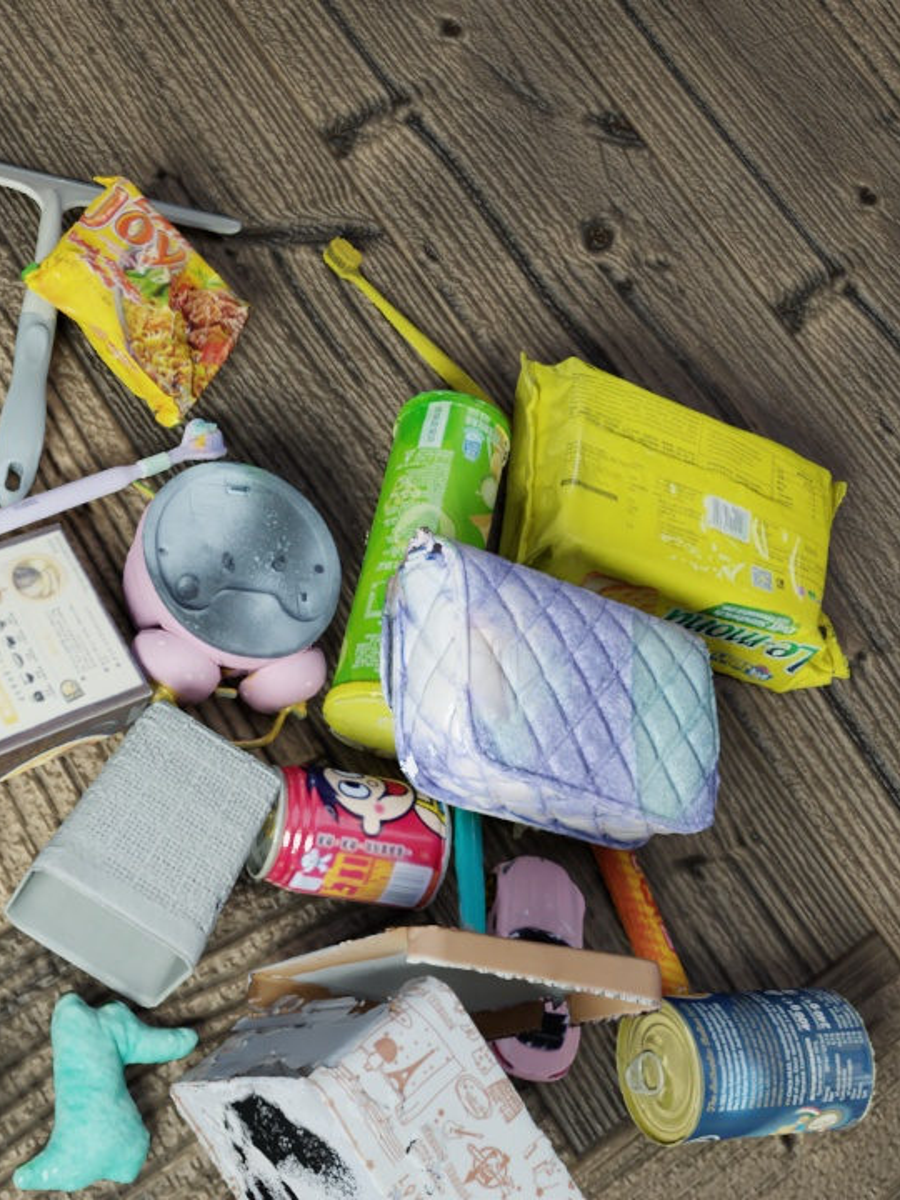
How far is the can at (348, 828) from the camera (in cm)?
80.2
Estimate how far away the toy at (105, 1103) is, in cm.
73.4
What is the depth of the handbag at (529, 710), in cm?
80.4
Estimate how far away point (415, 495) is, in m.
0.848
